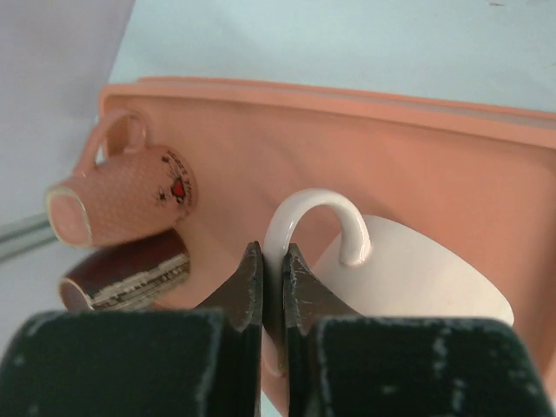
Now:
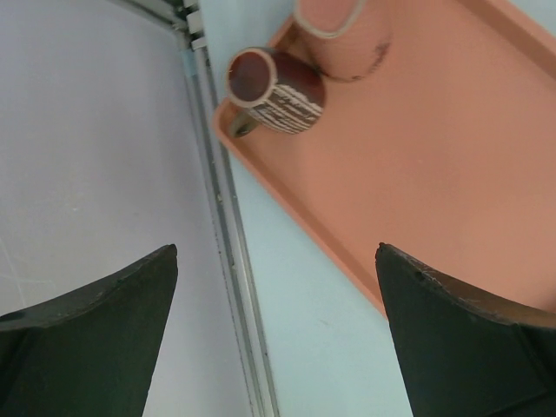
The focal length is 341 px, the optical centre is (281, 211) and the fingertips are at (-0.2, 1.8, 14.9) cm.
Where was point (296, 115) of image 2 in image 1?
[150, 289]
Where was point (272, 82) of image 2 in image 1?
[86, 299]
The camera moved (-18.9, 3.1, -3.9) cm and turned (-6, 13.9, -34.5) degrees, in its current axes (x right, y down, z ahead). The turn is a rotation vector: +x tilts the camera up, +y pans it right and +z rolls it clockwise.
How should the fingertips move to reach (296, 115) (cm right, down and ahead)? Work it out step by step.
Same point in image 1: (150, 289)
Lens distortion: small
Without the rotation = (150, 289) rotated by (6, -13.9, 34.5) degrees = (34, 137)
Parallax in x = 34 - 296 = -262 px
Pixels from centre = 34 - 281 = -247 px
Depth = (focal length * move right - pixels from centre * move ahead) / parallax = (341 * (-18.9) - (-247) * (-3.9)) / (-262) = (-6444.9 - 963.3) / (-262) = -7408.2 / (-262) = 28.3 cm
Right of the camera = (x - centre x) * depth / focal length = (296 - 281) * 28.3 / 341 = 1.2 cm
Down from the camera = (y - centre y) * depth / focal length = (115 - 211) * 28.3 / 341 = -8.0 cm
From the fingertips = (right, down, depth) - fingertips = (1.2, -8.0, 28.3) - (-0.2, 1.8, 14.9) = (1.4, -9.8, 13.4) cm
Is that point where the fingertips would close? no
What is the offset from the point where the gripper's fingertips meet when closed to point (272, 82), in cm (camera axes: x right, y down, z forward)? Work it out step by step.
Same point in image 1: (86, 299)
Lens distortion: small
Without the rotation = (86, 299) rotated by (6, -13.9, 34.5) degrees = (-48, 100)
Parallax in x = -48 - 272 = -320 px
Pixels from centre = -48 - 281 = -329 px
Depth = (focal length * move right - pixels from centre * move ahead) / parallax = (341 * (-18.9) - (-329) * (-3.9)) / (-320) = (-6444.9 - 1283.1) / (-320) = -7728 / (-320) = 24.1 cm
Right of the camera = (x - centre x) * depth / focal length = (272 - 281) * 24.1 / 341 = -0.6 cm
Down from the camera = (y - centre y) * depth / focal length = (82 - 211) * 24.1 / 341 = -9.1 cm
From the fingertips = (right, down, depth) - fingertips = (-0.6, -9.1, 24.1) - (-0.2, 1.8, 14.9) = (-0.4, -10.9, 9.2) cm
Is that point where the fingertips would close? no
